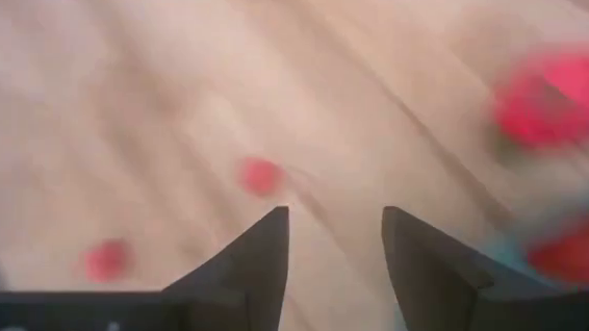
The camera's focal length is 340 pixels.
<question>Would shifting the small red cherry near x=261, y=174 to the left, in the camera's view, reduce its clearance from the strawberry near x=583, y=257?</question>
<answer>no</answer>
<question>With image x growing to the right, if the target is the small red cherry near x=261, y=174 and the gripper is at the strawberry near x=583, y=257, is the error (target x minus gripper x) negative or positive?</question>
<answer>negative</answer>
